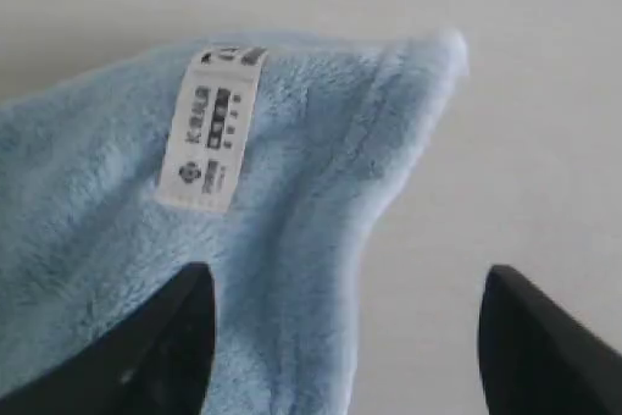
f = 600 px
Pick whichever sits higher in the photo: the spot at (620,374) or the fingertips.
The fingertips

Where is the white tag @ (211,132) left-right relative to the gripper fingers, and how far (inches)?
Left: 1.8 inches

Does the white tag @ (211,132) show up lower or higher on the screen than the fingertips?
Higher

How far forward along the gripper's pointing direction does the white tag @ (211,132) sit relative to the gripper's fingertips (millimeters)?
89 millimeters

